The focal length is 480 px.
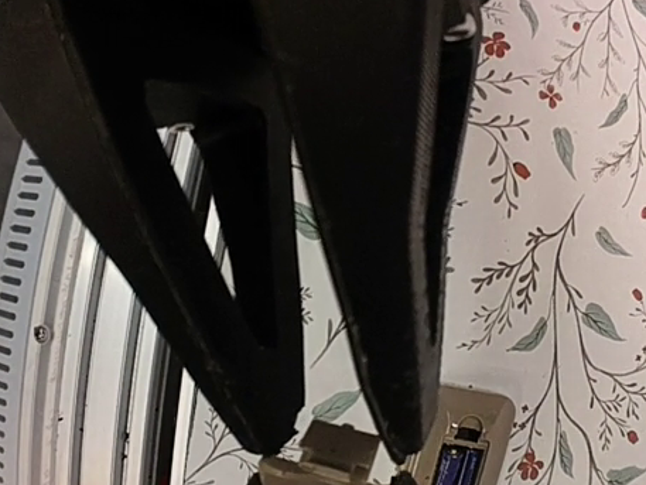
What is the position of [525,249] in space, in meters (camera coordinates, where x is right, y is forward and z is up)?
(0.109, 0.245, -0.004)

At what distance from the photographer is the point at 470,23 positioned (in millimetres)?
76

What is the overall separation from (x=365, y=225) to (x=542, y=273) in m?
0.22

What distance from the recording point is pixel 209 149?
97 mm

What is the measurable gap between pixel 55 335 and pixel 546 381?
0.913ft

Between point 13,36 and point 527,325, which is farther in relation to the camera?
point 527,325

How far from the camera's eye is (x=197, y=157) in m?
0.26

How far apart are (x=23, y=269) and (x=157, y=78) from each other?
258 mm

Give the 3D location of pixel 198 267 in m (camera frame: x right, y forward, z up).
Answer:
(-0.017, 0.065, -0.003)

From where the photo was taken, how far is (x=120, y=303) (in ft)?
0.83

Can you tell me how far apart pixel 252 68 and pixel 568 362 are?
0.23 m

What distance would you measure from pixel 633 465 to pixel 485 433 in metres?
0.11

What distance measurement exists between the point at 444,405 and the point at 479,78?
0.18 metres

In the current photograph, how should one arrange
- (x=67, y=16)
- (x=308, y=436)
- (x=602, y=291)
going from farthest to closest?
(x=602, y=291) > (x=308, y=436) > (x=67, y=16)

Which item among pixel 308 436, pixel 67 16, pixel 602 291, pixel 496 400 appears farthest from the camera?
pixel 602 291

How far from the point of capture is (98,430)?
243 mm

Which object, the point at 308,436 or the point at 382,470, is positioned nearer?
the point at 308,436

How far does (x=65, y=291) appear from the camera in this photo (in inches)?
10.06

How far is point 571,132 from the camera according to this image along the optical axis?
0.25 metres

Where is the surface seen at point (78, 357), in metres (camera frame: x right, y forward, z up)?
(-0.141, 0.250, -0.066)

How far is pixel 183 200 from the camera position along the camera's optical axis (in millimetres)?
65

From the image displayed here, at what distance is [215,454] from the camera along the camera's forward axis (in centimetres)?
23.8
